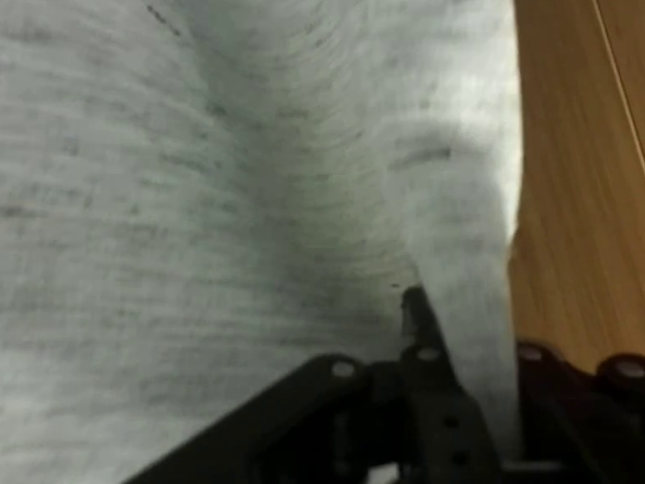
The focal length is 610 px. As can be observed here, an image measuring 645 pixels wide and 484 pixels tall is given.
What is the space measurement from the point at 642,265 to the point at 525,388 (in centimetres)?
94.0

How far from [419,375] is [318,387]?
0.067ft

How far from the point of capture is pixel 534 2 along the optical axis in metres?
1.082

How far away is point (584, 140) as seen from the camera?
39.64 inches

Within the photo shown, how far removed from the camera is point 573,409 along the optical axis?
0.099 metres

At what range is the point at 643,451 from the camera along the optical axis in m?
0.089

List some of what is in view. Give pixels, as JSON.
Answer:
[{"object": "curtains", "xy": [46, 280]}]

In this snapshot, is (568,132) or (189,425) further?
(568,132)

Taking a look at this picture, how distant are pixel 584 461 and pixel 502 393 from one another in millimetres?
36

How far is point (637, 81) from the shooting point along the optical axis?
3.080 ft

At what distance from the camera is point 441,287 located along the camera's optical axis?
5.61 inches

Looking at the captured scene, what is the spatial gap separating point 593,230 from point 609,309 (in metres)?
0.131

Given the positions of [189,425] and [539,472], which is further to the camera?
[189,425]

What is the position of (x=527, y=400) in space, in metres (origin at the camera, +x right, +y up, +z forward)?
(0.038, -0.029, 0.112)

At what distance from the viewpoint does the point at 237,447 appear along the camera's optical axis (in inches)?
3.82

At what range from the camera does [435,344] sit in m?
0.131

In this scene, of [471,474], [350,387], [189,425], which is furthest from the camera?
[189,425]

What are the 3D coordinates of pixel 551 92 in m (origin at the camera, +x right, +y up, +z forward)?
(0.398, 0.260, 1.056)
